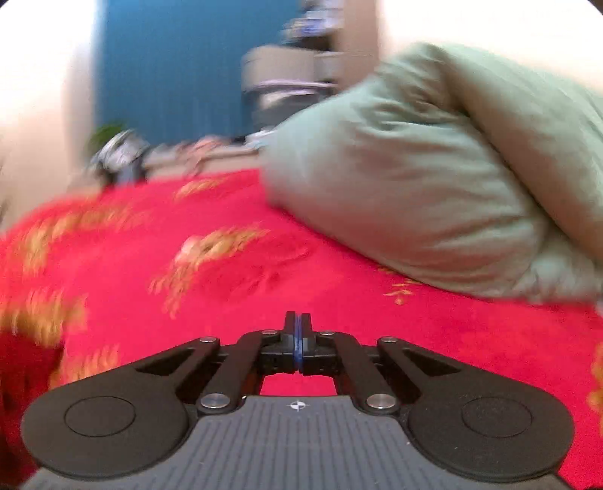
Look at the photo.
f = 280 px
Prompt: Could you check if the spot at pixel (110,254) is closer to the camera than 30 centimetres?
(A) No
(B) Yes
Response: A

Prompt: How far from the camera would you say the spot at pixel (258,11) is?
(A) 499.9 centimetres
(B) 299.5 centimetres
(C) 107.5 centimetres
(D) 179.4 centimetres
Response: D

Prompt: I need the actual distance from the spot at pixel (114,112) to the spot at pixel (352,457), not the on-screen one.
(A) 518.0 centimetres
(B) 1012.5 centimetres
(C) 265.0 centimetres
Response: C

